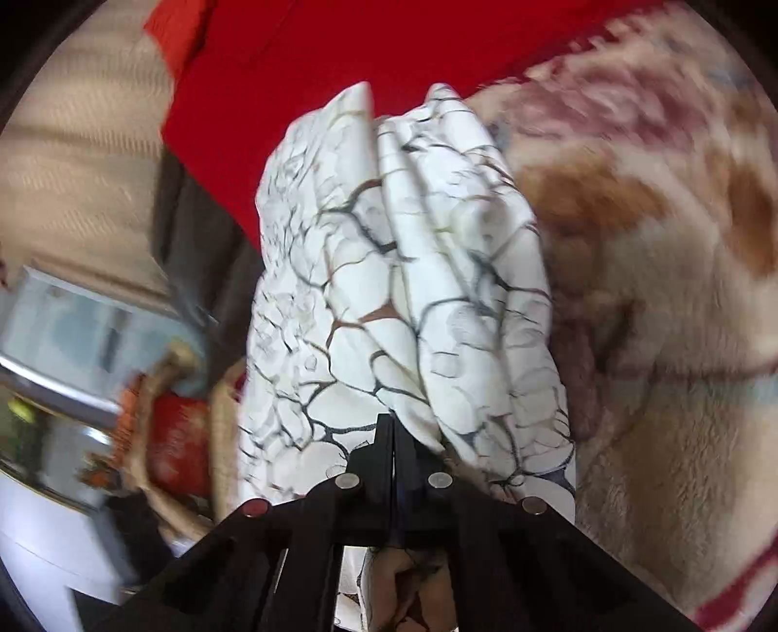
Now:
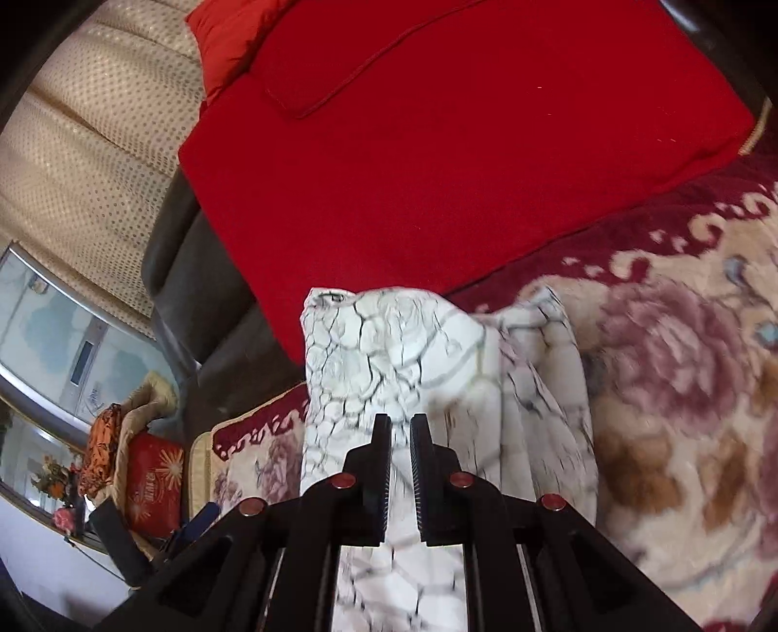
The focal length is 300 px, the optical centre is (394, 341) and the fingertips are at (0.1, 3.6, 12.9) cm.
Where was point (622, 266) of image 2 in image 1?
[540, 72]
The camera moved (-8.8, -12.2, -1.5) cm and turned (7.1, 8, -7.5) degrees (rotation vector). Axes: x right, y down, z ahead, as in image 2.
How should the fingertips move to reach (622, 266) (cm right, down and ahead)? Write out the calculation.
Same point in image 1: (540, 72)
Lens distortion: large, but it mostly cancels out here
Without the rotation = (540, 72) rotated by (-7.1, -8, 7.5) degrees = (507, 160)
Disparity in x = 507 - 622 = -115 px
Pixels from centre = 507 - 394 = 113 px
Depth = (focal length * move right - pixels from centre * move ahead) / disparity = (300 * (-8.8) - 113 * (-1.5)) / (-115) = (-2640 - (-169.5)) / (-115) = -2470.5 / (-115) = 21.5 cm
Right of the camera ≈ 21.6 cm
Down from the camera ≈ -7.1 cm
Offset = (right, down, depth) - fingertips = (21.6, -7.1, 21.5) - (0.1, 3.6, 12.9) = (21.5, -10.7, 8.6) cm
Is that point where the fingertips would close? no
